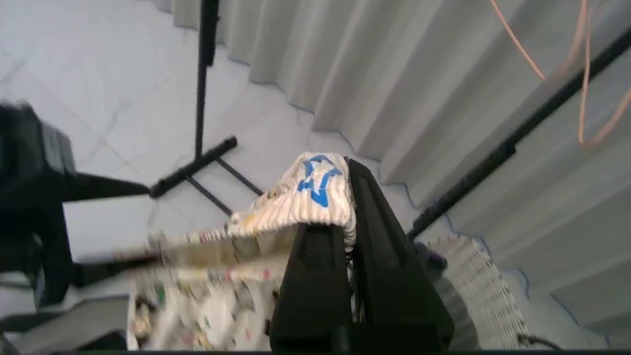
The spot at pixel (120,123) further away than the spot at pixel (166,218)? True or false?
=> true
Looking at this photo, is the spot at pixel (157,78) or the spot at pixel (430,70) farther from where the picture was taken?
=> spot at pixel (157,78)
Camera-to-spot at pixel (448,142) range, in centimeters? No need to be exact.
=> 122
Estimate depth: the spot at pixel (38,73). In centimeters, please. No need to be exact.
=> 121
